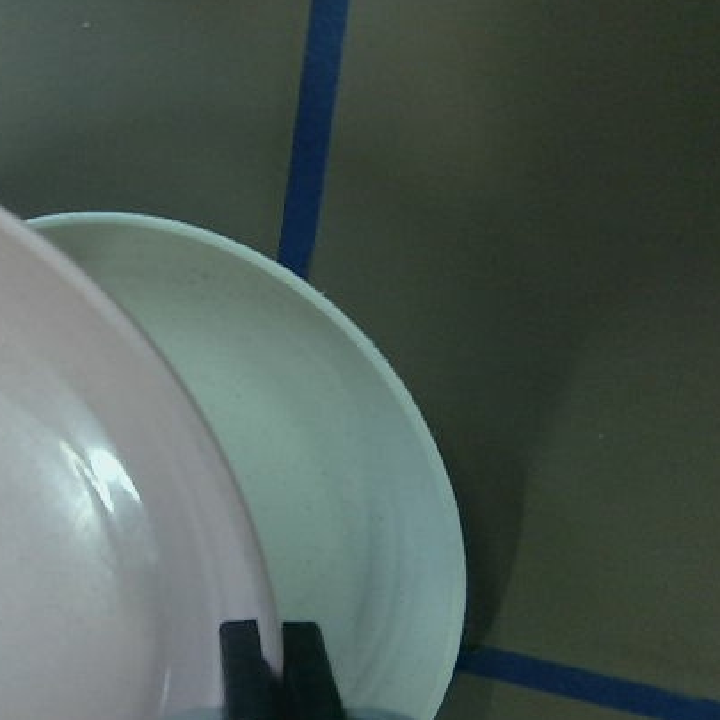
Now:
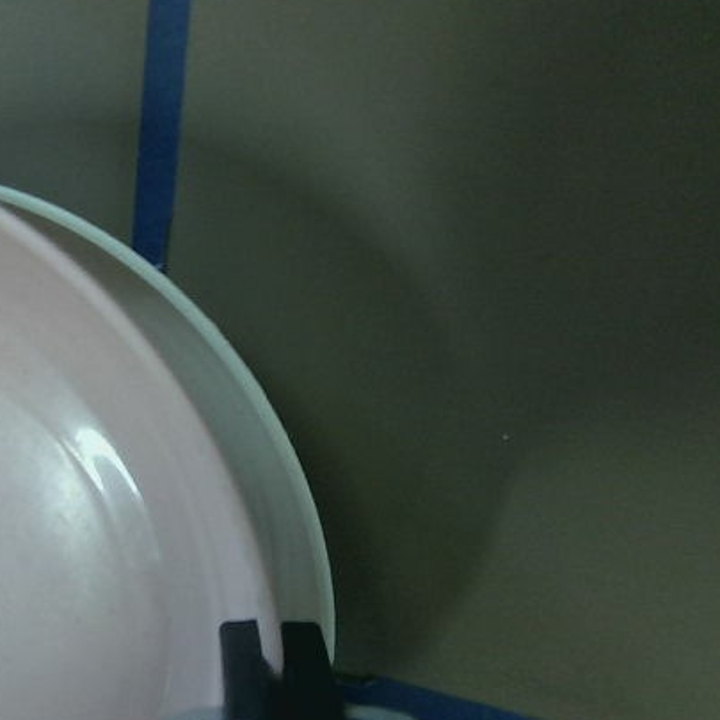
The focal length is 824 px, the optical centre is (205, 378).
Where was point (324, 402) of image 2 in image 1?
[446, 397]
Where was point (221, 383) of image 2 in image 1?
[373, 375]
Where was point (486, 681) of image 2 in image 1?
[578, 645]
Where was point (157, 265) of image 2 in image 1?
[298, 272]
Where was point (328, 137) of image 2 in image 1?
[464, 166]
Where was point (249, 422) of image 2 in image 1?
[396, 410]
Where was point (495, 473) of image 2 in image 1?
[596, 461]
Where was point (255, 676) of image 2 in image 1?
on the gripper
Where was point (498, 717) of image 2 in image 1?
[587, 677]
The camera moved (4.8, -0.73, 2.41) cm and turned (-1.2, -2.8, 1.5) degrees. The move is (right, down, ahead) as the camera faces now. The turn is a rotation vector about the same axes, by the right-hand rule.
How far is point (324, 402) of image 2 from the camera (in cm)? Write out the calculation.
In image 1: (446, 397)
Lens distortion: small
With the camera's turn undone = (446, 397) rotated by (1.2, 2.8, -1.5) degrees = (491, 373)
Shift in x = 491 - 324 = 167 px
Pixels from centre = 491 - 205 = 286 px
Depth = (focal length × move right - pixels from centre × move ahead) / shift = (824 × 4.8 - 286 × 2.41) / 167 = (3955.2 - 689.26) / 167 = 3265.94 / 167 = 19.6 cm
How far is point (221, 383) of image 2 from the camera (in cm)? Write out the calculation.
In image 1: (373, 375)
Lens distortion: small
With the camera's turn undone = (373, 375) rotated by (1.2, 2.8, -1.5) degrees = (415, 353)
Shift in x = 415 - 221 = 194 px
Pixels from centre = 415 - 205 = 210 px
Depth = (focal length × move right - pixels from centre × move ahead) / shift = (824 × 4.8 - 210 × 2.41) / 194 = (3955.2 - 506.1) / 194 = 3449.1 / 194 = 17.8 cm
